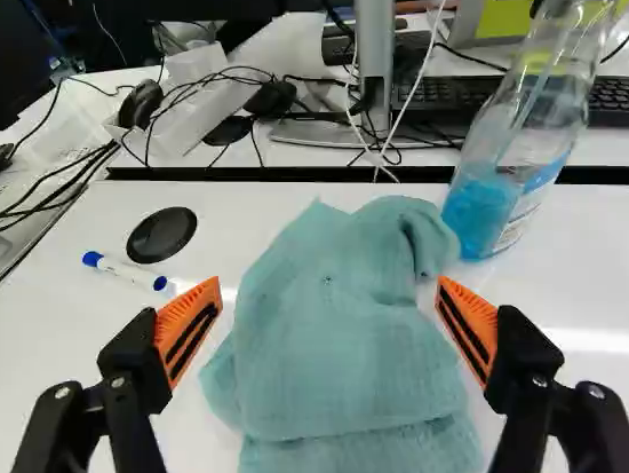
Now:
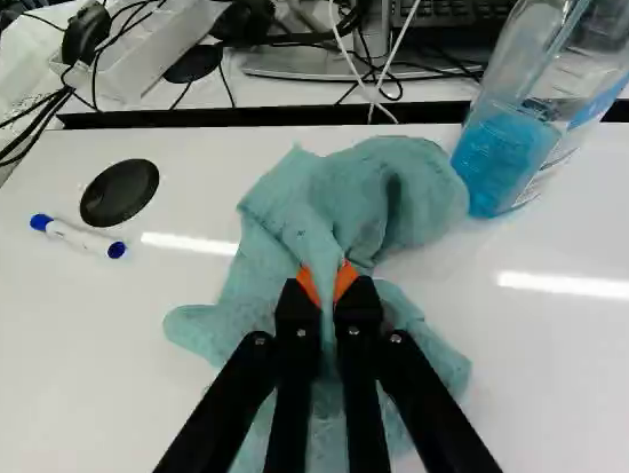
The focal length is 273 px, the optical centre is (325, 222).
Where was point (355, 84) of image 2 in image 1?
[362, 150]
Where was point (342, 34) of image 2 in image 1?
[353, 114]
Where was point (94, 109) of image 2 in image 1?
[144, 165]
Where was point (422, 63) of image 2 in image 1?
[417, 136]
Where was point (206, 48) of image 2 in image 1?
[239, 119]
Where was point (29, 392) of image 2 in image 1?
hidden
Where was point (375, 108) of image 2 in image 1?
[380, 170]
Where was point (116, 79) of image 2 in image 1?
[165, 142]
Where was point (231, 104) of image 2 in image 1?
[260, 164]
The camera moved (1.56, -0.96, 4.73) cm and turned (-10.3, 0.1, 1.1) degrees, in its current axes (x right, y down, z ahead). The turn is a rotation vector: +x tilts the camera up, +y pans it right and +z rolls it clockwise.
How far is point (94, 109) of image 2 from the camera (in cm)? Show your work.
Same point in image 1: (144, 165)
Lens distortion: small
Corrected for the turn = (144, 165) rotated by (10.3, -0.1, -1.1) degrees = (132, 115)
Parallax in x = 132 - 94 = 38 px
Pixels from centre = 132 - 325 = -193 px
Depth = (focal length * move right - pixels from centre * move ahead) / parallax = (273 * 1.56 - (-193) * 4.73) / 38 = (425.88 - (-912.89)) / 38 = 1338.77 / 38 = 35.2 cm
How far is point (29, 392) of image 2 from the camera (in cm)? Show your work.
Same point in image 1: hidden, so can't triangulate
Depth: about 19.3 cm
